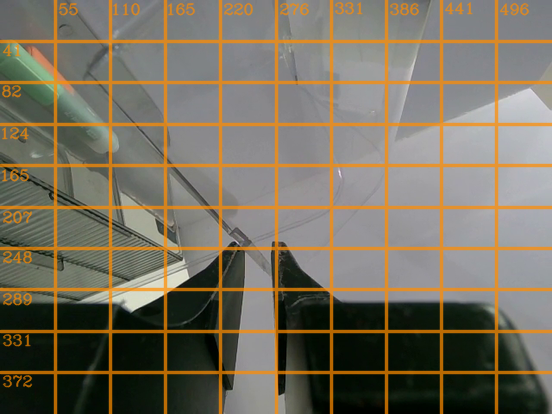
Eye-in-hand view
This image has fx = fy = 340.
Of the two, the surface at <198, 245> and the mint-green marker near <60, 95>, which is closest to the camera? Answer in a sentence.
Comparing how far the surface at <198, 245> and the mint-green marker near <60, 95> are from the camera, the nearer is the mint-green marker near <60, 95>.
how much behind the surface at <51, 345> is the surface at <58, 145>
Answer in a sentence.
Along the depth axis, the surface at <58, 145> lies beyond the surface at <51, 345> by 265 millimeters.
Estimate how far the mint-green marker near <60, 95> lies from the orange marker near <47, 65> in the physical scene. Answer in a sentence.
The orange marker near <47, 65> and the mint-green marker near <60, 95> are 24 millimeters apart.
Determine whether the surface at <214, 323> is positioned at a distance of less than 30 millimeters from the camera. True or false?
false
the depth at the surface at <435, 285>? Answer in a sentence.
From the lens, the surface at <435, 285> is about 698 millimeters away.
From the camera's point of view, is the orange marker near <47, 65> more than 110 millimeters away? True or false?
true
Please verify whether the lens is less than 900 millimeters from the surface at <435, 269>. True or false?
true
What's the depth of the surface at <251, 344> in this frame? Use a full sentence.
The distance between the camera and the surface at <251, 344> comes out to 738 millimeters.
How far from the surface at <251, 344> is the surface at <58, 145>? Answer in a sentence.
The 3D distance between the surface at <58, 145> and the surface at <251, 344> comes to 583 millimeters.
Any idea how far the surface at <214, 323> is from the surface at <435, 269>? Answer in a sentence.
Taking depth into account, the surface at <214, 323> and the surface at <435, 269> are 739 millimeters apart.
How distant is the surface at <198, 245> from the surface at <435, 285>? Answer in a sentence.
The Euclidean distance from the surface at <435, 285> to the surface at <198, 245> measures 537 millimeters.
